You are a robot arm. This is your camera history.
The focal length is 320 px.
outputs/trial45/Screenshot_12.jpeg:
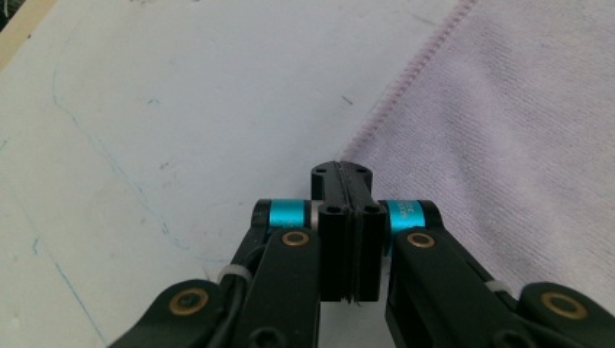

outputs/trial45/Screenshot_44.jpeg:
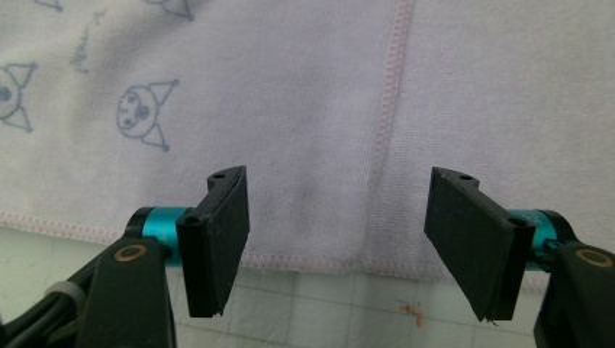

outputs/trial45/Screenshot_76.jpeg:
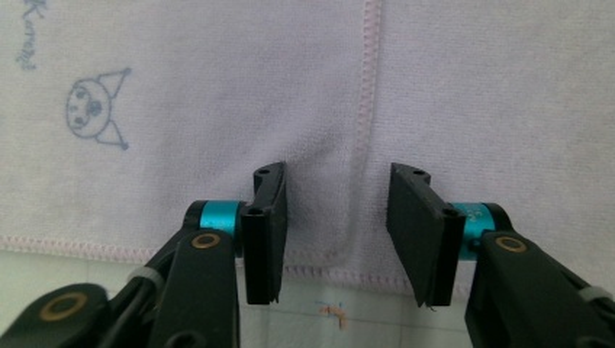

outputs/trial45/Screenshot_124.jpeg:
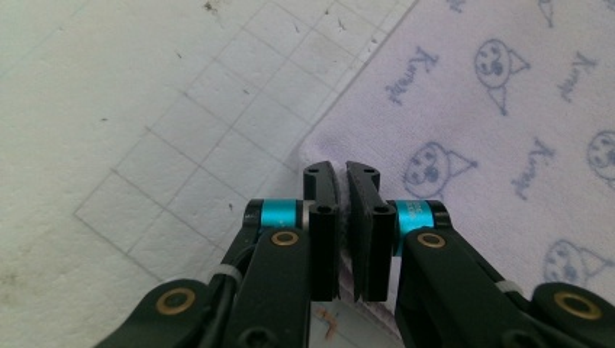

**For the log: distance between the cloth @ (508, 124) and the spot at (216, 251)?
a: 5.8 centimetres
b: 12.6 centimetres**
b

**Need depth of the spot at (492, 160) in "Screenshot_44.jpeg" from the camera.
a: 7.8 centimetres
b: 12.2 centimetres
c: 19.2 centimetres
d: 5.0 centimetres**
b

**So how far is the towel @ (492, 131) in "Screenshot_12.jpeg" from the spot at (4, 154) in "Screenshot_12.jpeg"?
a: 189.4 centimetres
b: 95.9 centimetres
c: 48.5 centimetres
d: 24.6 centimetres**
d

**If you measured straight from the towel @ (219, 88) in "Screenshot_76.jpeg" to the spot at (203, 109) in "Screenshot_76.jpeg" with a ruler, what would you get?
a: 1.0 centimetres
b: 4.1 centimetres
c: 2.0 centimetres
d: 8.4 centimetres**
a

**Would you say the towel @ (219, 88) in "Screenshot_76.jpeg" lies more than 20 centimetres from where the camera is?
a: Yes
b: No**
b

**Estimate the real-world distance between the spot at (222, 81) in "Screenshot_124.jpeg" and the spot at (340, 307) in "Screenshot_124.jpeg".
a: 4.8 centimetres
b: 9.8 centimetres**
b

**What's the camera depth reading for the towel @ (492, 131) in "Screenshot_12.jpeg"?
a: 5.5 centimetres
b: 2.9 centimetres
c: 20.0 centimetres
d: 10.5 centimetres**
d

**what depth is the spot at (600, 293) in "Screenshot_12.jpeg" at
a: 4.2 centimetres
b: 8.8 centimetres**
b

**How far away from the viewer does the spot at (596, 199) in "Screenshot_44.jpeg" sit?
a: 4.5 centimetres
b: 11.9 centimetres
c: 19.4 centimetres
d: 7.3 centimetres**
b

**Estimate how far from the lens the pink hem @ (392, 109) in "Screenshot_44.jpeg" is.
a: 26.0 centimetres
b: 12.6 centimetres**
b

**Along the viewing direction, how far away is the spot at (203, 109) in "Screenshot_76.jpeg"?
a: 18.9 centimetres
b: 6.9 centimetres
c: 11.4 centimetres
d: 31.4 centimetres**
c

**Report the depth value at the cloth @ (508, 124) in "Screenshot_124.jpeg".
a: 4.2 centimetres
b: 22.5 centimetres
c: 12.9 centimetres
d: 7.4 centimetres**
c

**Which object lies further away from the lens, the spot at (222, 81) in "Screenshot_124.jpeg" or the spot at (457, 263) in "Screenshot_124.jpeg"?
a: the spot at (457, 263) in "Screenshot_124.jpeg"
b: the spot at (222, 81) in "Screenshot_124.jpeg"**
b

